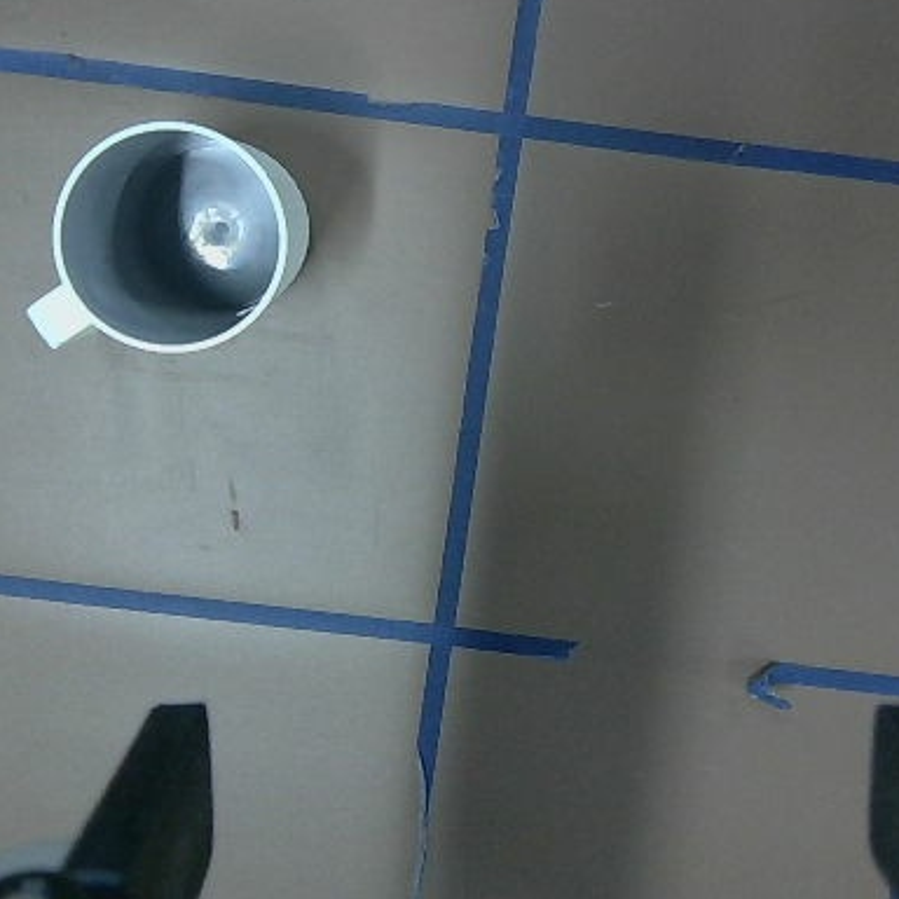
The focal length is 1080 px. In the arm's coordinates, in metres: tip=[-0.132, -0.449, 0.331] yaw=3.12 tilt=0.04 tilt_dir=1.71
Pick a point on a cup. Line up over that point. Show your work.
Cup: pixel (179, 223)
Spot straight below the gripper: (472, 364)
Offset right in the image ≈ -0.130 m
Offset up in the image ≈ 0.065 m
Image right, in the arm's axes = (cos(yaw), sin(yaw)) = (cos(3.12), sin(3.12)) = (-1.000, 0.022)
Image up, in the arm's axes = (-sin(yaw), cos(yaw)) = (-0.022, -1.000)
Move = offset right · image right + offset up · image up = -0.130 · (-1.000, 0.022) + 0.065 · (-0.022, -1.000) = (0.129, -0.068) m
New position = tip + move = (-0.132, -0.449) + (0.129, -0.068) = (-0.003, -0.517) m
Distance to move = √(0.129² + (-0.068)²) = 0.146 m
Already lined up (within 0.02 m)? 0.146 ≥ 0.02, so no
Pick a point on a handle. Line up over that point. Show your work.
Handle: pixel (55, 317)
Spot straight below the gripper: (472, 364)
Offset right in the image ≈ -0.185 m
Offset up in the image ≈ 0.025 m
Image right, in the arm's axes = (cos(yaw), sin(yaw)) = (cos(3.12), sin(3.12)) = (-1.000, 0.022)
Image up, in the arm's axes = (-sin(yaw), cos(yaw)) = (-0.022, -1.000)
Move = offset right · image right + offset up · image up = -0.185 · (-1.000, 0.022) + 0.025 · (-0.022, -1.000) = (0.184, -0.029) m
New position = tip + move = (-0.132, -0.449) + (0.184, -0.029) = (0.052, -0.478) m
Distance to move = √(0.184² + (-0.029)²) = 0.186 m
Already lined up (within 0.02 m)? 0.186 ≥ 0.02, so no
